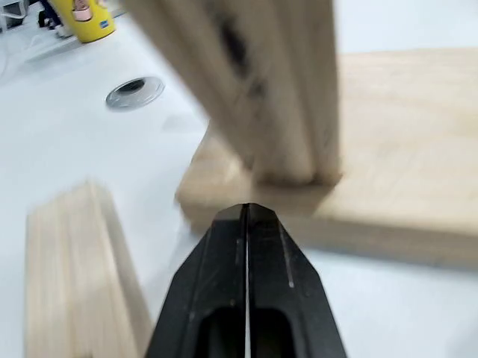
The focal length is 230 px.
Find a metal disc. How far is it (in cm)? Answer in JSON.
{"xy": [138, 92], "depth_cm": 25.7}
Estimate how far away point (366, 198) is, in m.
0.102
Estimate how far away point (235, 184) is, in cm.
12.1
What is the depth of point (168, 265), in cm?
13.0
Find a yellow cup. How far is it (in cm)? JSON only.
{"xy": [77, 11], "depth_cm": 37.9}
